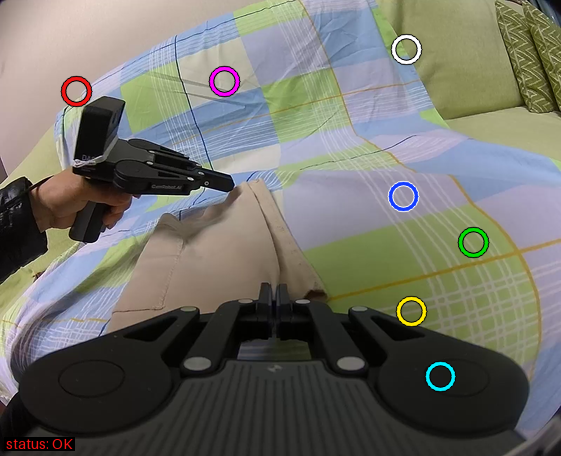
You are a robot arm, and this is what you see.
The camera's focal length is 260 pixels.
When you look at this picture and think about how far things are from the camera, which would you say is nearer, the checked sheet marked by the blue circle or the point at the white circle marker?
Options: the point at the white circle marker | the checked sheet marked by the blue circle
the checked sheet marked by the blue circle
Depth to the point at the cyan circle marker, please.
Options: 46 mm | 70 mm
46 mm
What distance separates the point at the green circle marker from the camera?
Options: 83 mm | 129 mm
129 mm
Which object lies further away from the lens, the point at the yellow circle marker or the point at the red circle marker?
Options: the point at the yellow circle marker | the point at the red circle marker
the point at the red circle marker
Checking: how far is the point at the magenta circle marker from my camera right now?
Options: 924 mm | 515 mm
515 mm
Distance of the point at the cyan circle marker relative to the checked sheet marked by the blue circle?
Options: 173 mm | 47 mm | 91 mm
173 mm
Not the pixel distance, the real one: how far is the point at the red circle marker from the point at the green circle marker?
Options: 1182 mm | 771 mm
1182 mm
